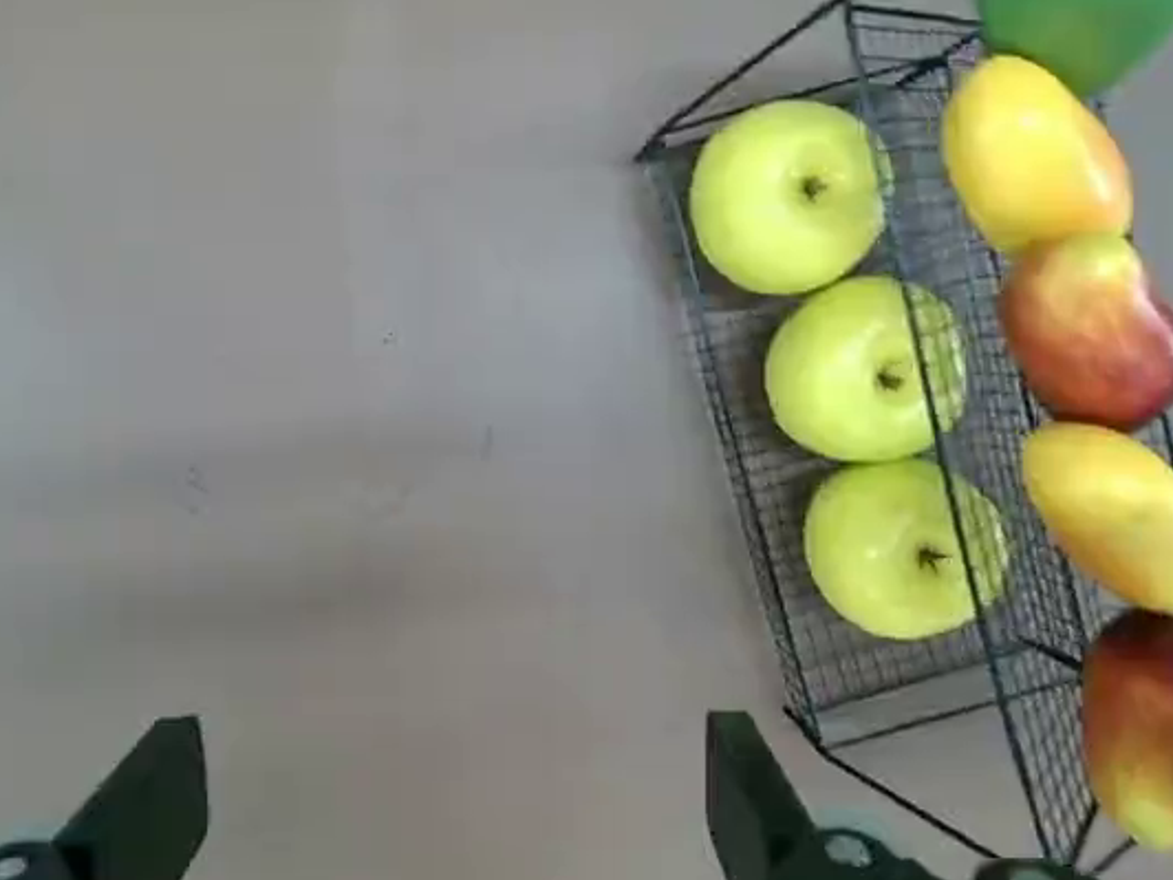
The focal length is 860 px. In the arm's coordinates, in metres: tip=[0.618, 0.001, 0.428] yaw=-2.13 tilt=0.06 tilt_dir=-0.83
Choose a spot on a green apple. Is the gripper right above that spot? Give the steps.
Green apple: pixel (883, 537)
Spot straight below the gripper: (489, 467)
Gap right in the image ≈ 0.226 m
Gap up in the image ≈ -0.033 m
Image right, in the arm's axes = (cos(yaw), sin(yaw)) = (cos(-2.13), sin(-2.13)) = (-0.531, -0.848)
Image up, in the arm's axes = (-sin(yaw), cos(yaw)) = (0.848, -0.531)
Move = gap right × image right + gap up × image up = 0.226 × (-0.531, -0.848) + (-0.033) × (0.848, -0.531) = (-0.148, -0.174) m
Goal = tip + move = (0.618, 0.001) + (-0.148, -0.174) = (0.470, -0.173) m
Length of the move = √((-0.148)² + (-0.174)²) = 0.228 m
Lined up (within 0.02 m)? 0.228 ≥ 0.02, so no
